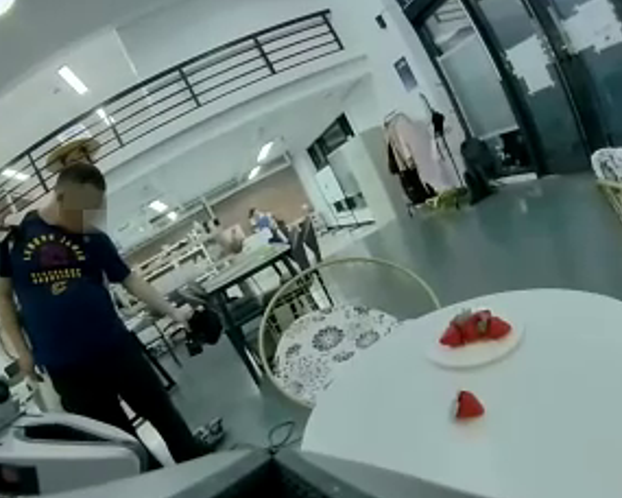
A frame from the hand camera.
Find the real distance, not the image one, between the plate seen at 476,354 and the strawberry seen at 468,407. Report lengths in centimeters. 10.8
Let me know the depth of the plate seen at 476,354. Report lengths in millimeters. 417
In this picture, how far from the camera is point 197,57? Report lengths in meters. 4.442
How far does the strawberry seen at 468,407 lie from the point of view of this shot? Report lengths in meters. 0.328
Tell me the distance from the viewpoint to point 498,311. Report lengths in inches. 19.6
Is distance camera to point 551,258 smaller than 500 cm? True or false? True
